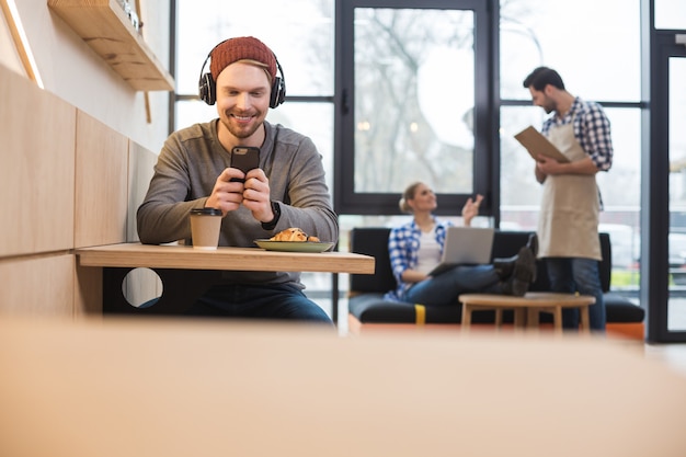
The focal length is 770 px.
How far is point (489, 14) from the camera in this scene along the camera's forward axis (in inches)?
208

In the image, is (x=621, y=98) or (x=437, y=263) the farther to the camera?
(x=621, y=98)

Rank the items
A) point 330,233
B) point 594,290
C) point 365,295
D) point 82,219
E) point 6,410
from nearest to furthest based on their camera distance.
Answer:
point 6,410
point 82,219
point 330,233
point 594,290
point 365,295

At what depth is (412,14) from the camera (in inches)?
207

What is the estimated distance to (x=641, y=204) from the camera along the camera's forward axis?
5.41 metres

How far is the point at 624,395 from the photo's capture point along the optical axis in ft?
0.82

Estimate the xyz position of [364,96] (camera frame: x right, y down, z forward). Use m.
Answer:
(0.15, -0.90, 5.27)

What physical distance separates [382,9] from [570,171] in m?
1.99

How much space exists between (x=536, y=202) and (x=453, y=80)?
1.03m

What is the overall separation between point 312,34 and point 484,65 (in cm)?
120

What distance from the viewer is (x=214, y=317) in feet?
6.23

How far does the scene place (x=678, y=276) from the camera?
5.35m

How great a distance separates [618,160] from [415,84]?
1532mm

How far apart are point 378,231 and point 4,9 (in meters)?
2.97

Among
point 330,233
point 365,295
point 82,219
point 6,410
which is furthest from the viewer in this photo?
point 365,295

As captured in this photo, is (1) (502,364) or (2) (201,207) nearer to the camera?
(1) (502,364)

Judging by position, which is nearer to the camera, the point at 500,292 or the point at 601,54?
the point at 500,292

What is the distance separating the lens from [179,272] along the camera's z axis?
1939mm

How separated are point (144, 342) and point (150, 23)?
14.7ft

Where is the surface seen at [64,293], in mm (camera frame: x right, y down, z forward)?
(-581, 135, 1600)

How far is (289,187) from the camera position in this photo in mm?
2129

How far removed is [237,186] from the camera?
5.85ft

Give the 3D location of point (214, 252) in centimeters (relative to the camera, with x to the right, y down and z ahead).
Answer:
(-27, 5, 163)
